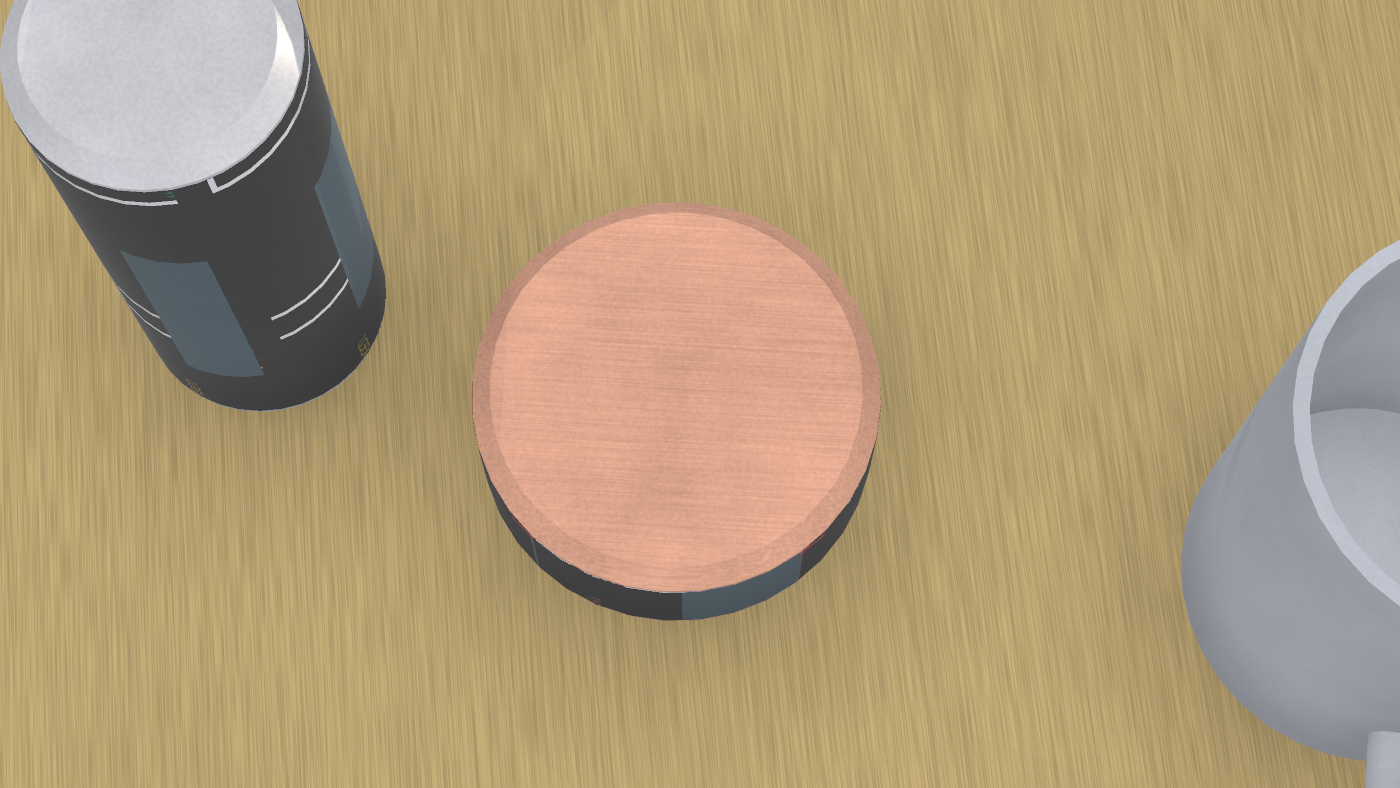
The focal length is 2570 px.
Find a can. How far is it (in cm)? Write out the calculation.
Pixel: (205, 185)
Edges: (80, 227), (342, 143)
Apparent span = √((342 - 80)² + (227 - 143)²) = 275 px
Actual span ≈ 5.1 cm
Depth = focal length × actual span / apparent span = 2570 × 5.1 / 275 = 47.7 cm
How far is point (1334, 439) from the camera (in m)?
0.558
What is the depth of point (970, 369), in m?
0.567
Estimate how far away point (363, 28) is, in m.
0.592
